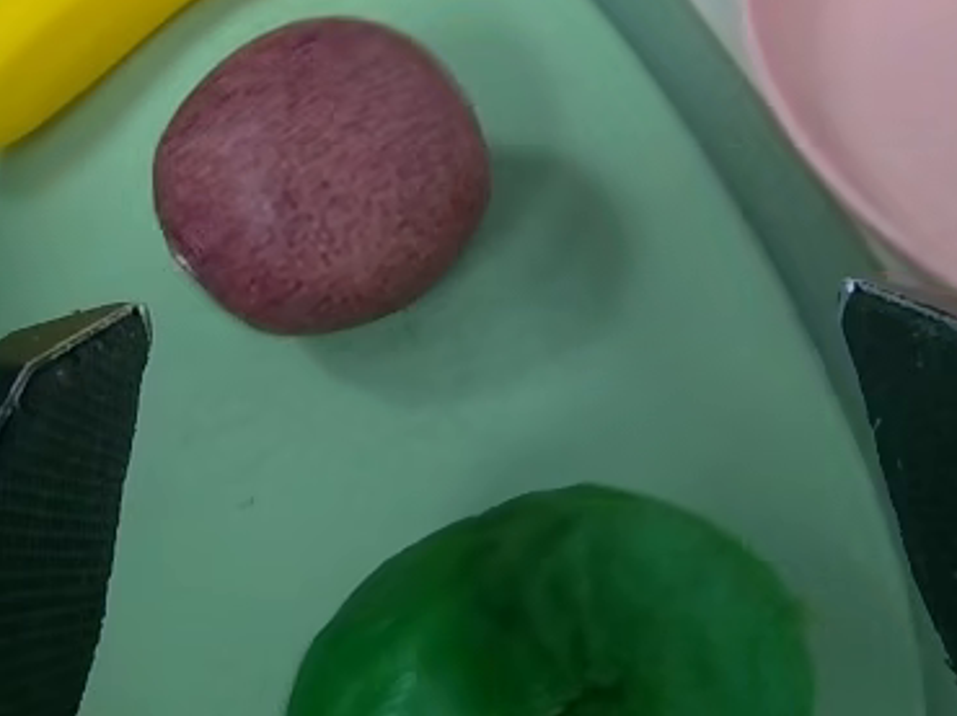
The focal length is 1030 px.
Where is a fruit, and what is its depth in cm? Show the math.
Location: (557, 699)
Edge pixels: (293, 688), (810, 688)
Apparent size = 810 − 293 = 517 px
Real size ≈ 6.8 cm
Depth = focal length × real size ÷ apparent size = 1030 × 6.8 ÷ 517 = 13.5 cm
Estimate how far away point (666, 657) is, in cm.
12.3
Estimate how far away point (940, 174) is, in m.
0.197
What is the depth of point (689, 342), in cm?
19.6
